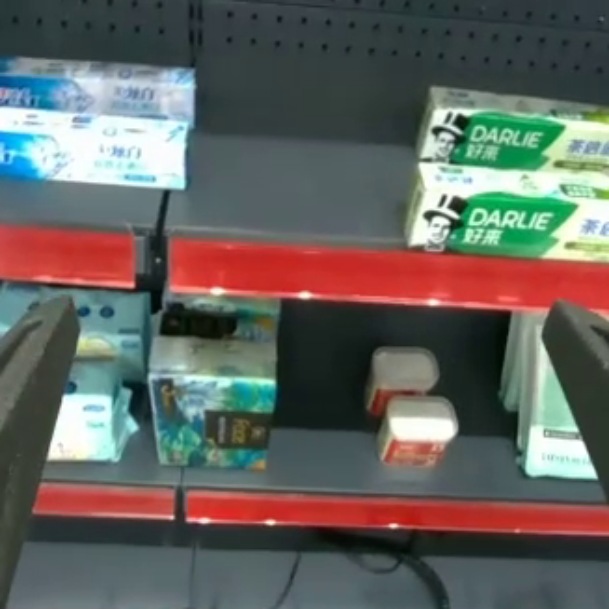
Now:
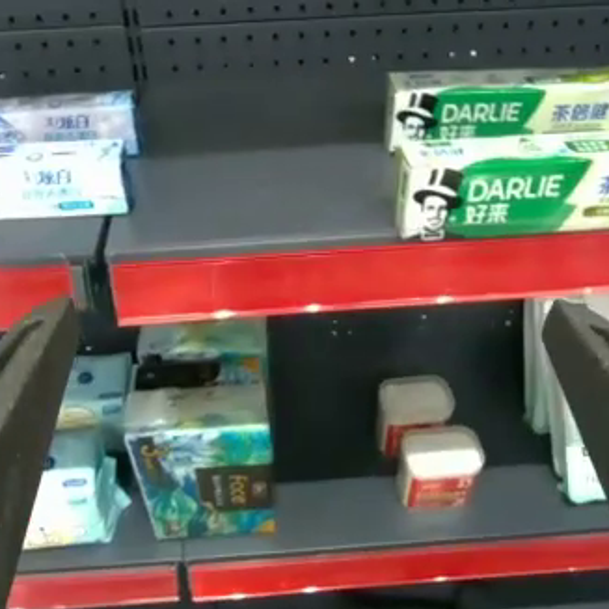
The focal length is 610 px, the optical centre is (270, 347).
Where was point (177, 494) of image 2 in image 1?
[185, 429]
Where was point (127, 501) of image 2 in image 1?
[135, 428]
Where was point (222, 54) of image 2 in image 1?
[275, 33]
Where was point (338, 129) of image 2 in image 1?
[375, 127]
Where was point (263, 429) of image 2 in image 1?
[270, 383]
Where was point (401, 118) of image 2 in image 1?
[435, 132]
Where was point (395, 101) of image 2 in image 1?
[432, 116]
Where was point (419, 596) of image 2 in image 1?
[380, 537]
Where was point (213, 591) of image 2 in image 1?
[203, 514]
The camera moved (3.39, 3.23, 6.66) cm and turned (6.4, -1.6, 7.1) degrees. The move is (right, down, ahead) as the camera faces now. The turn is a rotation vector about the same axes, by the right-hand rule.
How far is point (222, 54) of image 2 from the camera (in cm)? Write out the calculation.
Match in image 1: (275, 33)
Lens distortion: small
With the camera's turn undone = (275, 33) rotated by (-6.4, 1.6, -7.1) degrees = (258, 115)
Parallax in y = 115 - 54 = 61 px
Pixels from centre = 115 - 347 = -232 px
Depth = (focal length * move down - pixels from centre * move ahead) / parallax = (610 * 3.23 - (-232) * 6.66) / 61 = (1970.3 - (-1545.12)) / 61 = 3515.42 / 61 = 57.6 cm
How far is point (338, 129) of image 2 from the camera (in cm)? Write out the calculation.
Match in image 1: (375, 127)
Lens distortion: small
With the camera's turn undone = (375, 127) rotated by (-6.4, 1.6, -7.1) degrees = (366, 189)
Parallax in y = 189 - 129 = 60 px
Pixels from centre = 189 - 347 = -158 px
Depth = (focal length * move down - pixels from centre * move ahead) / parallax = (610 * 3.23 - (-158) * 6.66) / 60 = (1970.3 - (-1052.28)) / 60 = 3022.58 / 60 = 50.4 cm
